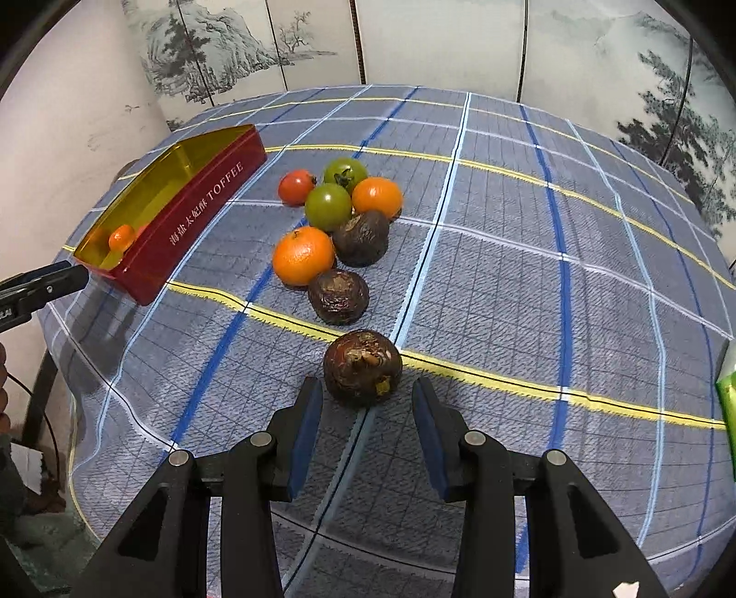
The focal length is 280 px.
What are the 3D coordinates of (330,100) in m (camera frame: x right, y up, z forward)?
(-0.064, 0.390, 0.411)

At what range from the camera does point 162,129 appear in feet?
3.932

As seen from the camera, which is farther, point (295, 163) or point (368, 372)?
point (295, 163)

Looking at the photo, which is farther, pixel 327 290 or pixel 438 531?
pixel 327 290

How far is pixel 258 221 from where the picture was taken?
231 millimetres

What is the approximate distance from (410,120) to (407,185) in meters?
0.175

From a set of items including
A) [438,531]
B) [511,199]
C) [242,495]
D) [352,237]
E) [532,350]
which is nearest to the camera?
[242,495]

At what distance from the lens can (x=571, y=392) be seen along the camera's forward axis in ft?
0.419

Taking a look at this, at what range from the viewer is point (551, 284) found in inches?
6.55

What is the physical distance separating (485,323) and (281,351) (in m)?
0.123

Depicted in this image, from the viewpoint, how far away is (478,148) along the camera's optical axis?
0.268 m

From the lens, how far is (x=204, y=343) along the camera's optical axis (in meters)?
0.170

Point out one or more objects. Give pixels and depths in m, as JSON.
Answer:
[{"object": "tablecloth", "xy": [506, 295], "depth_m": 0.166}]

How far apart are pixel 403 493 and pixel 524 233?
7.92 inches

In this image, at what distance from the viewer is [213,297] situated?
0.189 m

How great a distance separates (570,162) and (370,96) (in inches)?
13.99

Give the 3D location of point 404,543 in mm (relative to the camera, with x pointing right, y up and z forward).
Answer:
(19, -112, 102)

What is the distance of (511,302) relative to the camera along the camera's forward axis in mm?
163
